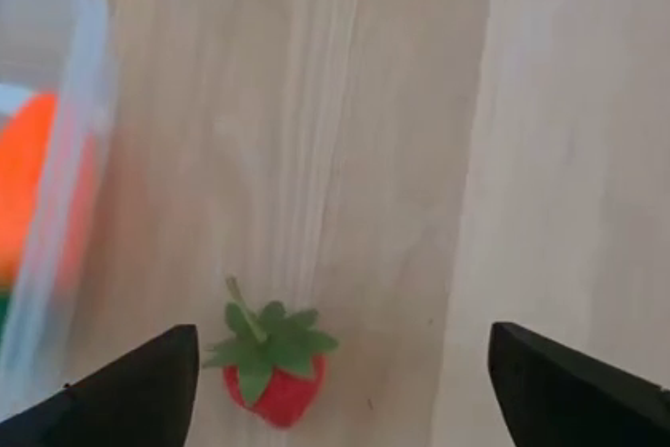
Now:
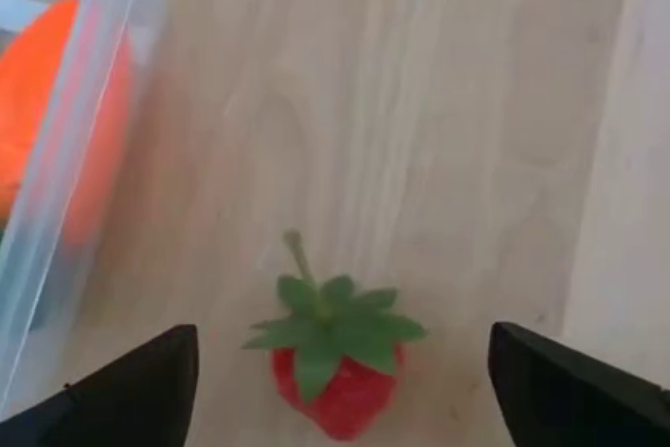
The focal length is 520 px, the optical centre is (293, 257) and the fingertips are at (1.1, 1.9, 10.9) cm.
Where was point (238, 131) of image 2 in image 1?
[188, 182]
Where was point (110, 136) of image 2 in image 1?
[87, 204]
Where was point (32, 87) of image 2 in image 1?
[22, 173]
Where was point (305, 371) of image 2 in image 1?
[246, 382]
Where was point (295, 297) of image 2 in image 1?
[238, 323]
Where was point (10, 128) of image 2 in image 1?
[8, 207]
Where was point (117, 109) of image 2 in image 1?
[89, 175]
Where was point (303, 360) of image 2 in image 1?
[244, 374]
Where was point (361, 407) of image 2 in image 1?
[293, 405]
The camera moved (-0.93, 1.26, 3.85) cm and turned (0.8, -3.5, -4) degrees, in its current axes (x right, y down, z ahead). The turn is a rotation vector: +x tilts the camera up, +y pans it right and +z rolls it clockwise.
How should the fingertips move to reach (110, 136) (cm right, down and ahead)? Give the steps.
In image 1: (87, 204)
Lens distortion: small
Without the rotation = (87, 204) rotated by (-0.8, 3.5, 4) degrees = (127, 200)
Disparity in y = 200 - 136 = 64 px
Pixels from centre = 200 - 257 = -57 px
Depth = (focal length · move down - pixels from centre · move ahead) / disparity = (520 · 1.26 - (-57) · 3.85) / 64 = (655.2 - (-219.45)) / 64 = 874.65 / 64 = 13.7 cm
Right of the camera = (x - centre x) · depth / focal length = (110 - 293) · 13.7 / 520 = -4.8 cm
Down from the camera = (y - centre y) · depth / focal length = (136 - 257) · 13.7 / 520 = -3.2 cm
From the fingertips = (right, down, depth) - fingertips = (-4.8, -3.2, 13.7) - (1.1, 1.9, 10.9) = (-5.9, -5.1, 2.8) cm
Is that point where the fingertips would close? no
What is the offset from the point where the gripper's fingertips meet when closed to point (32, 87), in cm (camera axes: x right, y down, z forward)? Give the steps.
In image 1: (22, 173)
Lens distortion: small
Without the rotation = (22, 173) rotated by (-0.8, 3.5, 4) degrees = (68, 166)
Disparity in y = 166 - 87 = 79 px
Pixels from centre = 166 - 257 = -91 px
Depth = (focal length · move down - pixels from centre · move ahead) / disparity = (520 · 1.26 - (-91) · 3.85) / 79 = (655.2 - (-350.35)) / 79 = 1005.55 / 79 = 12.7 cm
Right of the camera = (x - centre x) · depth / focal length = (32 - 293) · 12.7 / 520 = -6.4 cm
Down from the camera = (y - centre y) · depth / focal length = (87 - 257) · 12.7 / 520 = -4.2 cm
From the fingertips = (right, down, depth) - fingertips = (-6.4, -4.2, 12.7) - (1.1, 1.9, 10.9) = (-7.5, -6.1, 1.8) cm
Is that point where the fingertips would close? no
